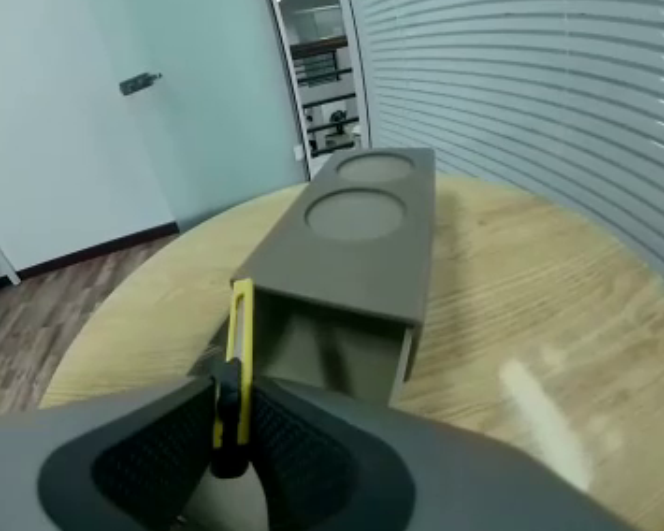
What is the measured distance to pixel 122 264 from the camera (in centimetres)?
151.5

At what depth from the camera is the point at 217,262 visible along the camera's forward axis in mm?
303

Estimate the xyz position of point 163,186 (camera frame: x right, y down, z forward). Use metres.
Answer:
(-0.995, -0.486, 1.450)

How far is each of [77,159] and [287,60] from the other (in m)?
1.382

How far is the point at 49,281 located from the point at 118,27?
1833 millimetres

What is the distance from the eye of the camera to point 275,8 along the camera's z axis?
1135 mm

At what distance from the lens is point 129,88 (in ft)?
3.223

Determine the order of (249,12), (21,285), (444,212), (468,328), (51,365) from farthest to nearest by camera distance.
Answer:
1. (21,285)
2. (249,12)
3. (51,365)
4. (444,212)
5. (468,328)

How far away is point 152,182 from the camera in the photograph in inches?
55.89

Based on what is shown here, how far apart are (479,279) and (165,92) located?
1600 millimetres

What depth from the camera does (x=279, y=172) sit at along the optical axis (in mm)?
1709

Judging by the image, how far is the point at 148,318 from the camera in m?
0.236

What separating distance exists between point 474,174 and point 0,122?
89.00 inches

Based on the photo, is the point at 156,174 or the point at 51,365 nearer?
the point at 51,365

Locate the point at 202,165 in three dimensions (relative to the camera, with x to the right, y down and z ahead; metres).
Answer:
(-0.733, -0.596, 1.470)

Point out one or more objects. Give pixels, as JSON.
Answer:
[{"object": "yellow utility knife", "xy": [234, 348]}]

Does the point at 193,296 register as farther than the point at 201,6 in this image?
No

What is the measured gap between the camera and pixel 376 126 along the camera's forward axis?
77.1 cm
